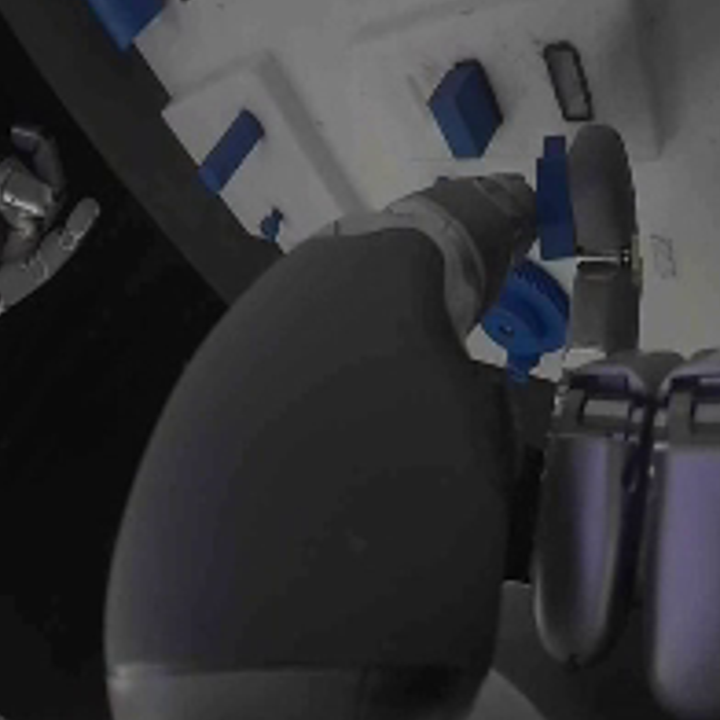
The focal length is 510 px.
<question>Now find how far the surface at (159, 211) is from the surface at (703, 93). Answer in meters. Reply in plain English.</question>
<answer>The Euclidean distance from the surface at (703, 93) to the surface at (159, 211) measures 0.612 m.</answer>
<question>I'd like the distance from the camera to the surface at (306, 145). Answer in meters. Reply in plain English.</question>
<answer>Relative to the camera, the surface at (306, 145) sits at a depth of 0.254 m.</answer>
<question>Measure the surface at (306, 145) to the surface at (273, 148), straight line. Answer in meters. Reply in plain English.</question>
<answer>The estimated distance from the surface at (273, 148) to the surface at (306, 145) is 0.025 m.</answer>
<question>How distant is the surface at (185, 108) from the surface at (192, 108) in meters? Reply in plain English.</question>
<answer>The real-world distance between the surface at (192, 108) and the surface at (185, 108) is approximately 0.013 m.</answer>
